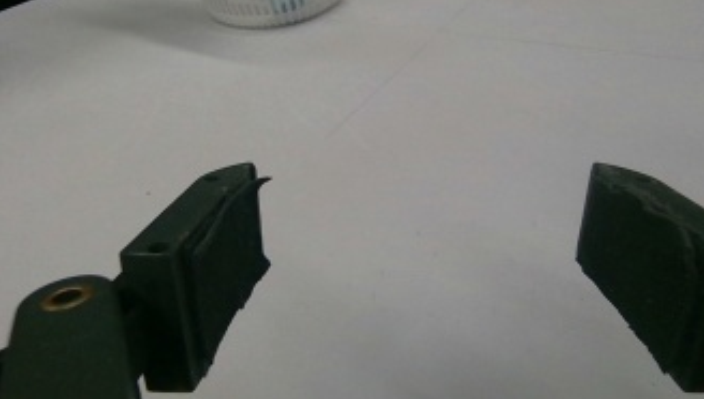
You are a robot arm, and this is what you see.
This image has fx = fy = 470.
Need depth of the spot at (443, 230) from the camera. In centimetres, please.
about 18.7 cm
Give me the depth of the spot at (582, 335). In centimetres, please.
about 14.6 cm
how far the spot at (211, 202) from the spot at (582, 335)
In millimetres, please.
about 125 mm
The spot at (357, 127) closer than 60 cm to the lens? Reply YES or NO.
YES
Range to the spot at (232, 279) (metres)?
about 0.085 m
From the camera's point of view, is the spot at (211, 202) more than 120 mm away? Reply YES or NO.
NO
